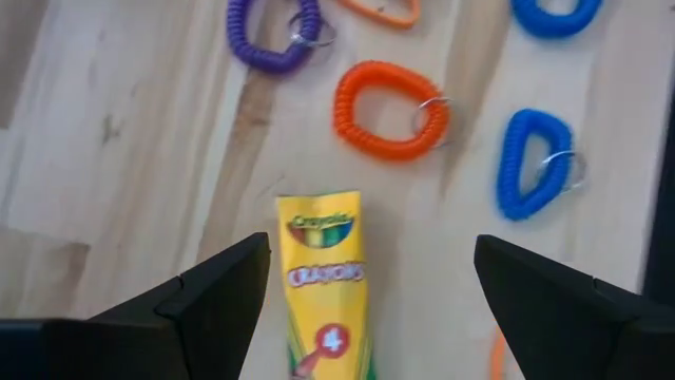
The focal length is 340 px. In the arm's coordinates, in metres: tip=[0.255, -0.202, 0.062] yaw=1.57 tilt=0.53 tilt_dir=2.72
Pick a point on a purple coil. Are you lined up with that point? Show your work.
Purple coil: at (275, 62)
Spot straight below the gripper: (345, 248)
Offset right in the picture ≈ -0.030 m
Offset up in the picture ≈ 0.082 m
Picture right, in the arm's axes = (cos(yaw), sin(yaw)) = (cos(1.57), sin(1.57)) = (0.001, 1.000)
Picture up, in the arm's axes = (-sin(yaw), cos(yaw)) = (-1.000, 0.001)
Move = offset right * picture right + offset up * picture up = -0.030 * (0.001, 1.000) + 0.082 * (-1.000, 0.001) = (-0.082, -0.030) m
Target = tip + move = (0.255, -0.202) + (-0.082, -0.030) = (0.173, -0.232) m
Distance to move = sqrt((-0.082)^2 + (-0.030)^2) = 0.087 m
Lined up (within 0.02 m)? 0.087 >= 0.02, so no
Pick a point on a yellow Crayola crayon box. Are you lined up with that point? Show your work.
Yellow Crayola crayon box: at (320, 220)
Spot straight below the gripper: (345, 248)
Offset right in the picture ≈ -0.010 m
Offset up in the picture ≈ 0.012 m
Picture right, in the arm's axes = (cos(yaw), sin(yaw)) = (cos(1.57), sin(1.57)) = (0.001, 1.000)
Picture up, in the arm's axes = (-sin(yaw), cos(yaw)) = (-1.000, 0.001)
Move = offset right * picture right + offset up * picture up = -0.010 * (0.001, 1.000) + 0.012 * (-1.000, 0.001) = (-0.012, -0.010) m
Target = tip + move = (0.255, -0.202) + (-0.012, -0.010) = (0.243, -0.212) m
Distance to move = sqrt((-0.012)^2 + (-0.010)^2) = 0.016 m
Lined up (within 0.02 m)? 0.016 < 0.02, so yes
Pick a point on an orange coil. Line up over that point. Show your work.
Orange coil: at (371, 74)
Spot straight below the gripper: (345, 248)
Offset right in the picture ≈ 0.014 m
Offset up in the picture ≈ 0.080 m
Picture right, in the arm's axes = (cos(yaw), sin(yaw)) = (cos(1.57), sin(1.57)) = (0.001, 1.000)
Picture up, in the arm's axes = (-sin(yaw), cos(yaw)) = (-1.000, 0.001)
Move = offset right * picture right + offset up * picture up = 0.014 * (0.001, 1.000) + 0.080 * (-1.000, 0.001) = (-0.080, 0.014) m
Target = tip + move = (0.255, -0.202) + (-0.080, 0.014) = (0.175, -0.188) m
Distance to move = sqrt((-0.080)^2 + 0.014^2) = 0.081 m
Lined up before the move (within 0.02 m)? 0.081 >= 0.02, so no
